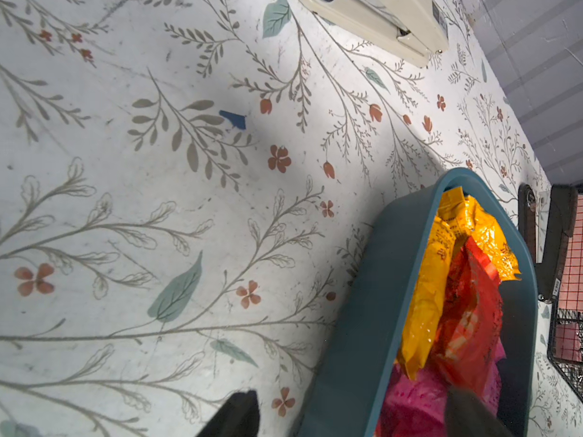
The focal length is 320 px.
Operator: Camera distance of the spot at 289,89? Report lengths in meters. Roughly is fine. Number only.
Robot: 0.21
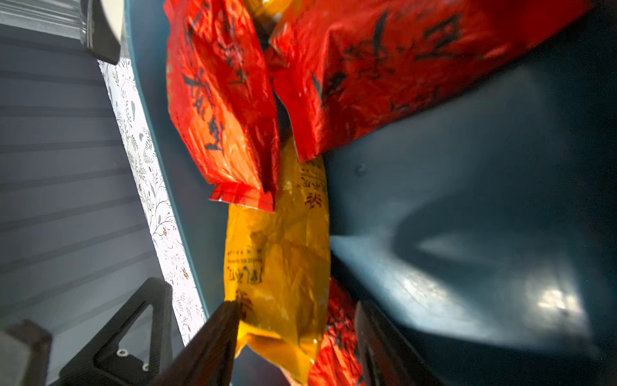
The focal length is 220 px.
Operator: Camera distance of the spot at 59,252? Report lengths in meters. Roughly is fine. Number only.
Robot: 0.36
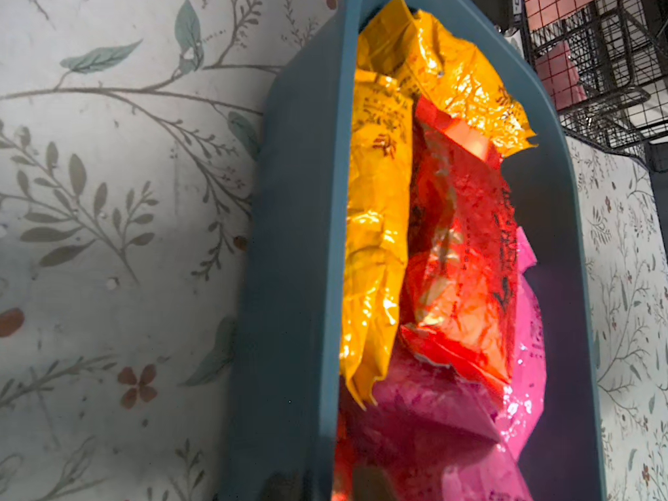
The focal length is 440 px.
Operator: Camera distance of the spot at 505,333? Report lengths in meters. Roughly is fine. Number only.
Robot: 0.14
